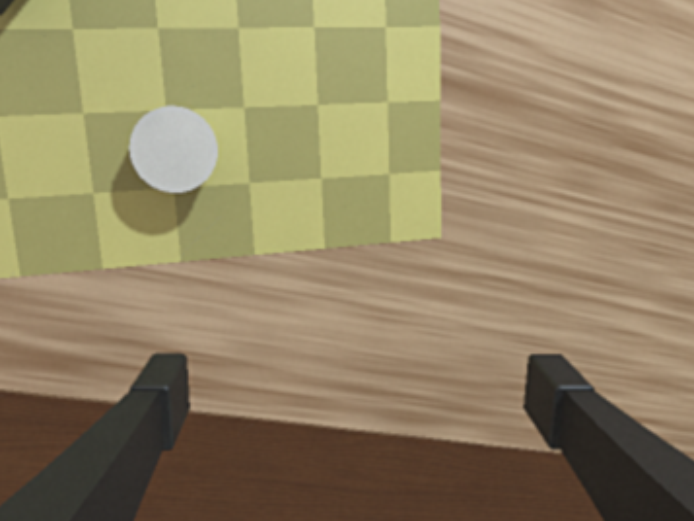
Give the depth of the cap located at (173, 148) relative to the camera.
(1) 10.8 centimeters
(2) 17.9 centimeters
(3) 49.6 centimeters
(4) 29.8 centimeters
(2) 17.9 centimeters
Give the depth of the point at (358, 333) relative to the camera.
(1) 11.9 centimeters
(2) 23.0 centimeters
(2) 23.0 centimeters
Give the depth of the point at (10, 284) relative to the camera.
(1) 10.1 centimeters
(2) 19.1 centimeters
(2) 19.1 centimeters
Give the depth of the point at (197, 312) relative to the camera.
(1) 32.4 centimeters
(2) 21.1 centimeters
(2) 21.1 centimeters
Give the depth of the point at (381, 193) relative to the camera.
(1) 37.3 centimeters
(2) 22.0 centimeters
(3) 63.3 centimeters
(2) 22.0 centimeters
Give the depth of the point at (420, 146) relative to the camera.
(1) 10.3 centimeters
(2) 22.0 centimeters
(2) 22.0 centimeters
